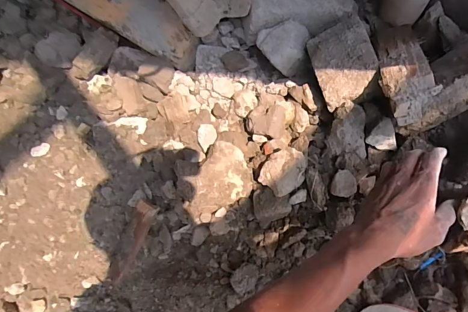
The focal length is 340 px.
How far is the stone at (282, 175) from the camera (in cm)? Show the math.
Opposite edges: (300, 151), (270, 189)
Real span ≈ 7.6 cm
Apparent span = √((300 − 270)² + (189 − 151)²) = 48 px
Distance = focal length × real span ÷ apparent span = 340 × 7.6 ÷ 48 = 53.8 cm
